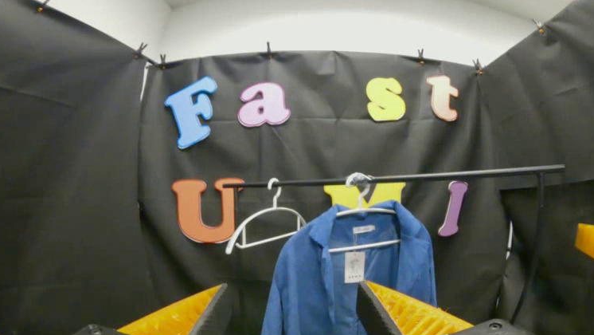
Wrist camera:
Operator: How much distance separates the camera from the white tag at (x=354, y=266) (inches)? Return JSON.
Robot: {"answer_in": 20.6}
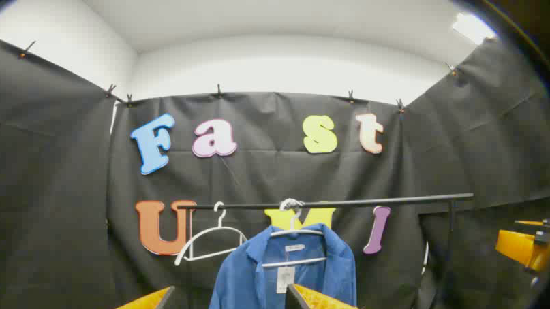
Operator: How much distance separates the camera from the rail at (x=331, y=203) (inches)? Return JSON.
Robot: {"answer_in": 18.9}
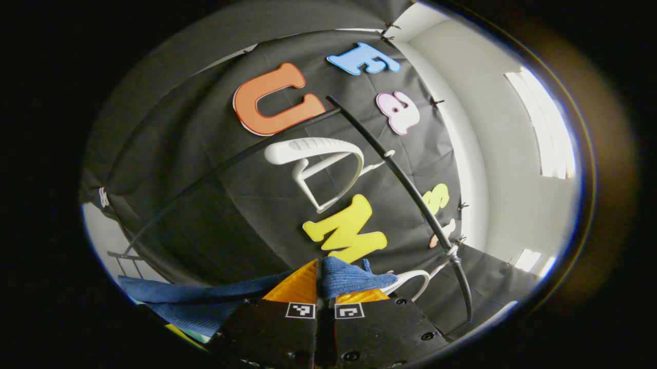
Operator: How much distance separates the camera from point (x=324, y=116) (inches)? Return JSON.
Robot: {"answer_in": 11.8}
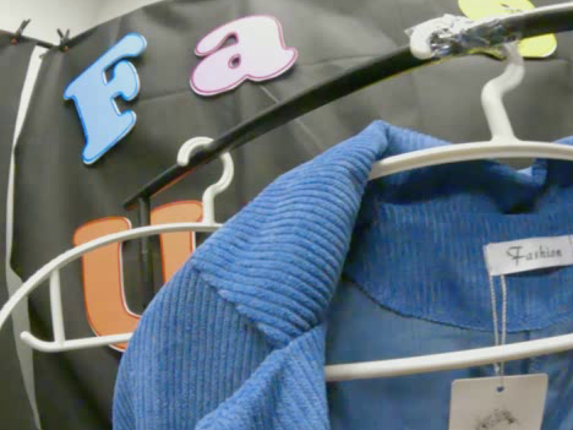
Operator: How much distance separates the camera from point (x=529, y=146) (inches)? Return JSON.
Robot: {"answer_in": 5.3}
